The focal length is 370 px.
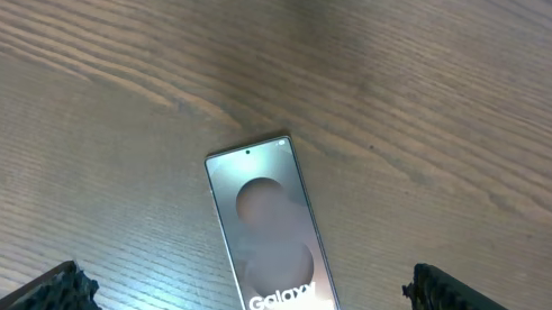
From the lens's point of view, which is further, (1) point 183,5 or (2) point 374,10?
(2) point 374,10

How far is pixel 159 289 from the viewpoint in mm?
300

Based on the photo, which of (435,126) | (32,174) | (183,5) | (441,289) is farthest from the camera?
(435,126)

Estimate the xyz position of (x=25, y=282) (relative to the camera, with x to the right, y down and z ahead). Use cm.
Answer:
(-20.5, 10.4, 28.6)

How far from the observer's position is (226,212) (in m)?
0.31

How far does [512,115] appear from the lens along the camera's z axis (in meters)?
0.36

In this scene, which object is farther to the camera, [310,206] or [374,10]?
[374,10]

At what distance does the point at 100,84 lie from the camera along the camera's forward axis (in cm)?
31.1

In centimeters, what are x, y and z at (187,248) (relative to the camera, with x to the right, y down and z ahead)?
(-7.6, 8.0, 30.7)

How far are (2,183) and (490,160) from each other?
43.8cm

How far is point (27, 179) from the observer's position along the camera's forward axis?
294mm

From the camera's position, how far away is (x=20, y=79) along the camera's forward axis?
0.991 feet

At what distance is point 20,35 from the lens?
30.6 cm

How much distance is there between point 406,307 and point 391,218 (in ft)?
0.26

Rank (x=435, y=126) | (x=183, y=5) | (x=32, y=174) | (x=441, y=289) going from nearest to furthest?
(x=441, y=289) → (x=32, y=174) → (x=183, y=5) → (x=435, y=126)

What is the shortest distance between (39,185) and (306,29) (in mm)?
273

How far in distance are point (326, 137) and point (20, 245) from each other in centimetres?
27.5

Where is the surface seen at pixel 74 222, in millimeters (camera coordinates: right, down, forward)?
(-168, 57, 296)

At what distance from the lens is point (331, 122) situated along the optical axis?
0.34m

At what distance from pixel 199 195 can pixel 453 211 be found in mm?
234

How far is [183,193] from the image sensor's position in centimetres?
31.2

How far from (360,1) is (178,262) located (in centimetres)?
29.4

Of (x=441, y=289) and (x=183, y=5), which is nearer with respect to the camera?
(x=441, y=289)
